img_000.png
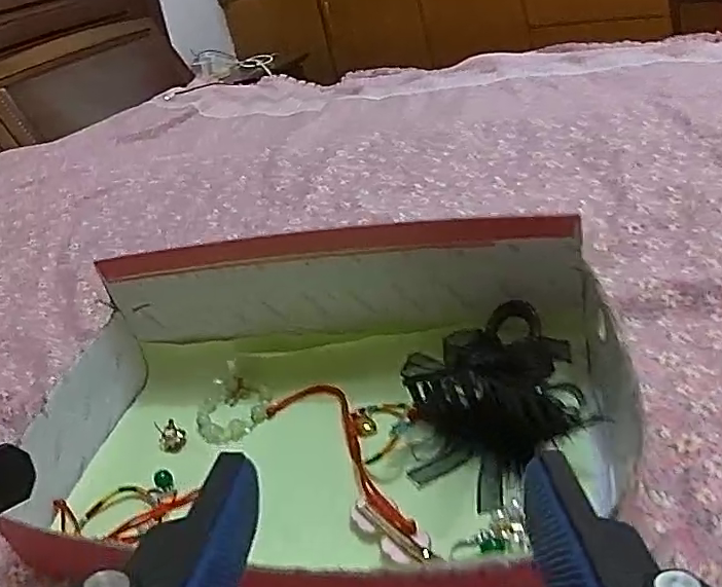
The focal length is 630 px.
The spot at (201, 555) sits 0.086 m from the camera.
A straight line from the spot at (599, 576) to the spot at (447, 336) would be 0.229 m long.
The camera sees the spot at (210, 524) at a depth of 0.093 m.
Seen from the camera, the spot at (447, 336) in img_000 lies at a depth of 0.306 m.
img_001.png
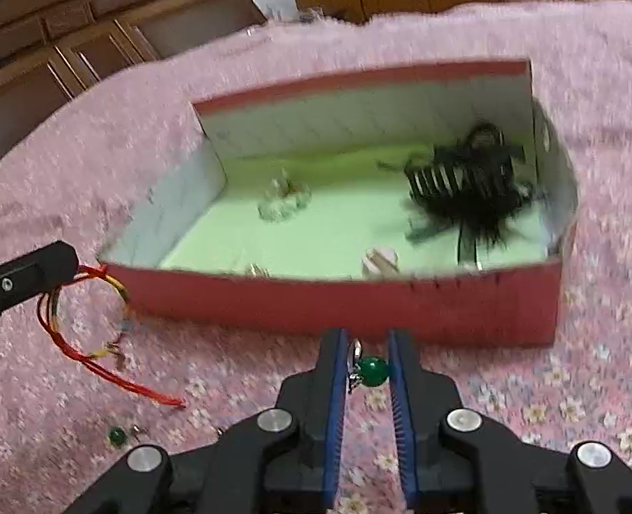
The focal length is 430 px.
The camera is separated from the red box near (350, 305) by 0.189 m.
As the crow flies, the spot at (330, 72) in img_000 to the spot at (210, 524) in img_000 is 2.368 m.
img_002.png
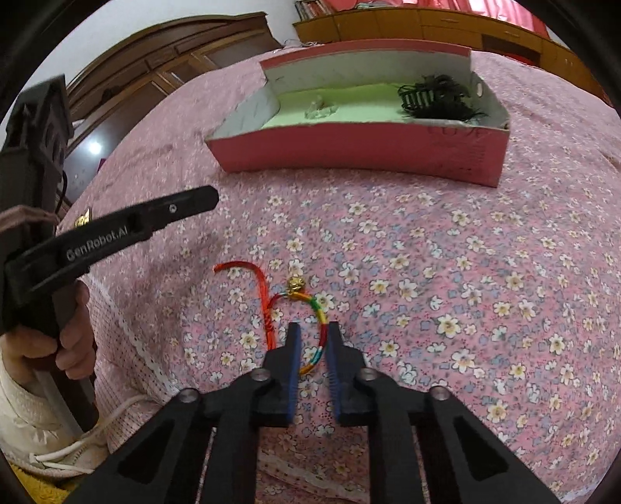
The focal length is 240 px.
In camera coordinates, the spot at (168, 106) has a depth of 0.525 m.
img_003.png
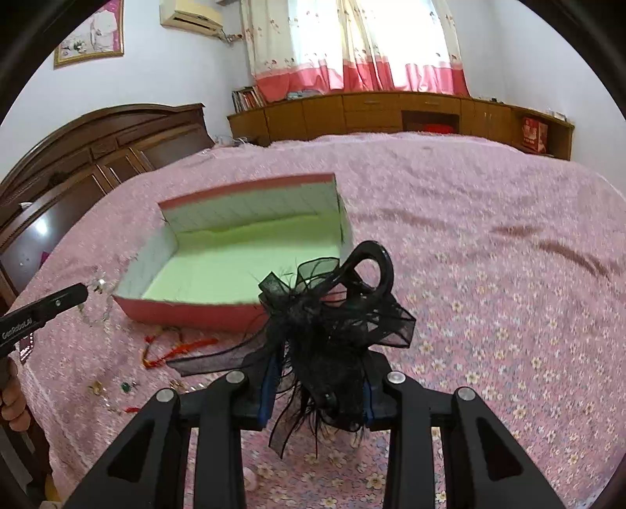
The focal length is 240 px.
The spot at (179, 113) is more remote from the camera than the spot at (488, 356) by 1.124 m.
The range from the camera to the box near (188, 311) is 0.196 m.
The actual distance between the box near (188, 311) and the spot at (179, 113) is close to 1.821 m.
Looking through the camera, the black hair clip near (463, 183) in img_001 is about 0.241 m away.
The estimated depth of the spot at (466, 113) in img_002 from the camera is 0.155 m.
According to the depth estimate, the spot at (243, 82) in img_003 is 1.911 m from the camera.
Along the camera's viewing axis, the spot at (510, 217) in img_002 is 0.114 m out.
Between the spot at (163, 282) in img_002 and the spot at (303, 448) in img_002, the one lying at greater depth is the spot at (163, 282) in img_002.
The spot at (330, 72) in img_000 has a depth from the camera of 2.292 m.
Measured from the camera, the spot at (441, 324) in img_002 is 0.100 m away.
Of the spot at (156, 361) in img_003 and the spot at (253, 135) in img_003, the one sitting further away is the spot at (253, 135) in img_003.
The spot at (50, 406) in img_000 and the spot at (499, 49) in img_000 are 2.115 m apart.
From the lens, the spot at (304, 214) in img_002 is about 0.169 m away.
